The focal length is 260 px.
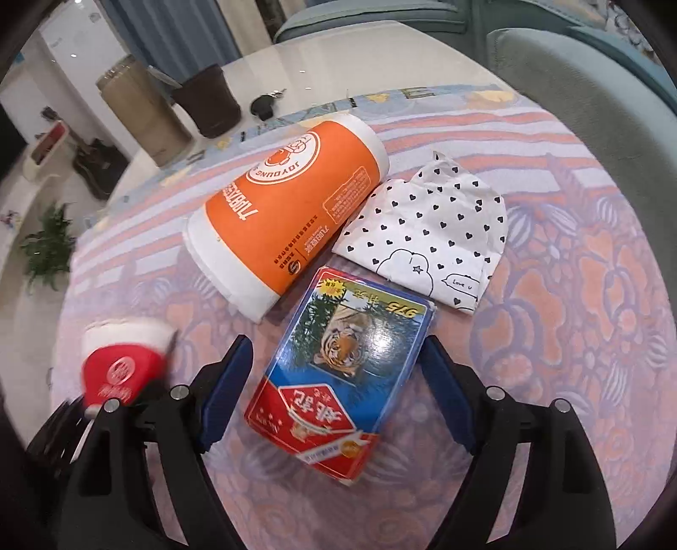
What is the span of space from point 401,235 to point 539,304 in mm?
87

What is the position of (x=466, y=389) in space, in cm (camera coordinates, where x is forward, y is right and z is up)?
(7.4, 4.3, -3.9)

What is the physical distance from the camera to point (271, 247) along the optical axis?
0.387 feet

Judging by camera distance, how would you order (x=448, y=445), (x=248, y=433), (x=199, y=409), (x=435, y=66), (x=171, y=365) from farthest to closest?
(x=435, y=66)
(x=171, y=365)
(x=248, y=433)
(x=448, y=445)
(x=199, y=409)

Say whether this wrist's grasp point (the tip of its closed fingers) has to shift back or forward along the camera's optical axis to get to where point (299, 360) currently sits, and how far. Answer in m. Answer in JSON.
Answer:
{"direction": "back", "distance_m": 0.018}

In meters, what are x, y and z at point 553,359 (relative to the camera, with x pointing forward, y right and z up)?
(0.092, 0.108, -0.042)

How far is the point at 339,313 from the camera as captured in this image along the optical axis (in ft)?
0.383

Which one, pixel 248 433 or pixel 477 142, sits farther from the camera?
pixel 477 142

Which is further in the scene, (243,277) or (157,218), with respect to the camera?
(157,218)

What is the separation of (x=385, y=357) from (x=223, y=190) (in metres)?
0.126

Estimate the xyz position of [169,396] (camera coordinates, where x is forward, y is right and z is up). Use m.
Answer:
(0.066, -0.056, -0.041)

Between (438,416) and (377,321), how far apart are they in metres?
0.054

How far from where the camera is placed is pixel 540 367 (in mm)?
93

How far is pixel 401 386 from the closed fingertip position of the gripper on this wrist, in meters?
0.041

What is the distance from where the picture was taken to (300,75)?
0.330 meters

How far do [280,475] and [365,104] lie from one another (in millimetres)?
311

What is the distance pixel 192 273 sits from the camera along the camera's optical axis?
0.175m

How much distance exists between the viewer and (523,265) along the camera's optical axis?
117mm

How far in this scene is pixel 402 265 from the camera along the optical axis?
135 mm

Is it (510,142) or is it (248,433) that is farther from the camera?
(510,142)

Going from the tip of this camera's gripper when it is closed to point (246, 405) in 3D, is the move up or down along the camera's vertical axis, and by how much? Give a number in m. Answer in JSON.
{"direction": "down", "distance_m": 0.035}

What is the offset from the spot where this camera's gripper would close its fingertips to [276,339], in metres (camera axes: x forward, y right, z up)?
(0.008, -0.035, 0.001)

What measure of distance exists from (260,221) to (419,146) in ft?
0.436

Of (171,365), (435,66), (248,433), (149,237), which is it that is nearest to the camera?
(248,433)

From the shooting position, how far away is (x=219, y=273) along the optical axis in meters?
0.113

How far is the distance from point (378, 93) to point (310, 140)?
18.0 cm

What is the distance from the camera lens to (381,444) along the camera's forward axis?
101 mm
